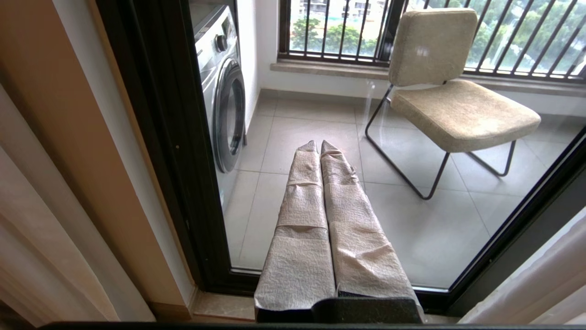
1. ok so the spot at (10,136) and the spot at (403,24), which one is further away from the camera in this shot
spot at (403,24)
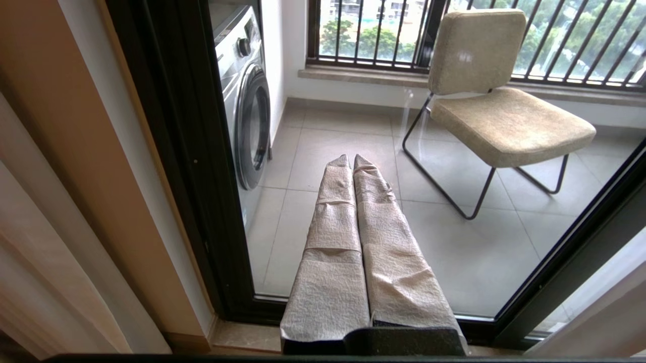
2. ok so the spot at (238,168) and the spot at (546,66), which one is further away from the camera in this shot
spot at (546,66)
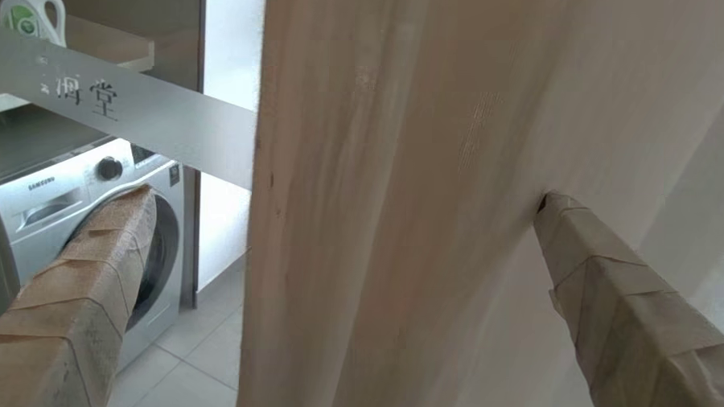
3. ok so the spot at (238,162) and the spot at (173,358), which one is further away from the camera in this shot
spot at (173,358)
